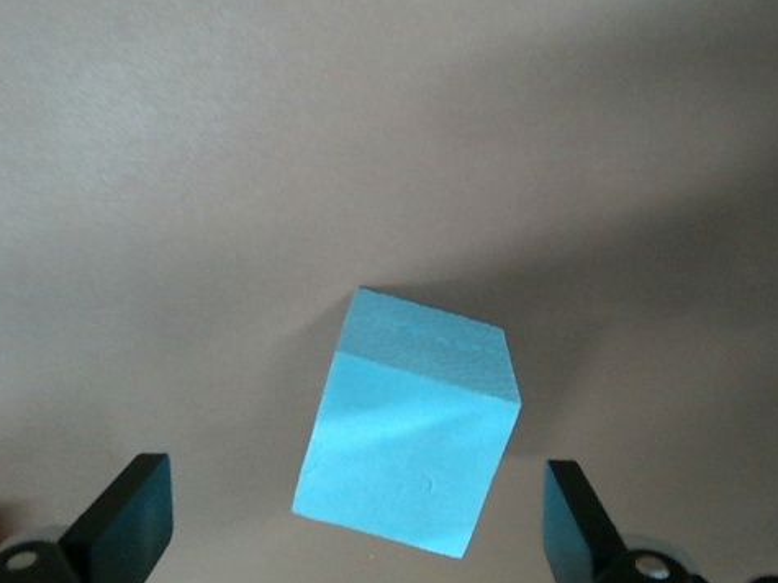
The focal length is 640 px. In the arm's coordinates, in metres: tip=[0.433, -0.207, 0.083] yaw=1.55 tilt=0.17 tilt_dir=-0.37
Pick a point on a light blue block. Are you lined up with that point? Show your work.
Light blue block: at (420, 405)
Spot straight below the gripper: (370, 428)
Offset right in the image ~ 0.015 m
Offset up in the image ~ 0.008 m
Image right, in the arm's axes = (cos(yaw), sin(yaw)) = (cos(1.55), sin(1.55)) = (0.021, 1.000)
Image up, in the arm's axes = (-sin(yaw), cos(yaw)) = (-1.000, 0.021)
Move = offset right * image right + offset up * image up = 0.015 * (0.021, 1.000) + 0.008 * (-1.000, 0.021) = (-0.008, 0.015) m
Goal = tip + move = (0.433, -0.207) + (-0.008, 0.015) = (0.425, -0.192) m
Distance to move = sqrt((-0.008)**2 + 0.015**2) = 0.017 m
Lined up (within 0.02 m)? 0.017 < 0.02, so yes
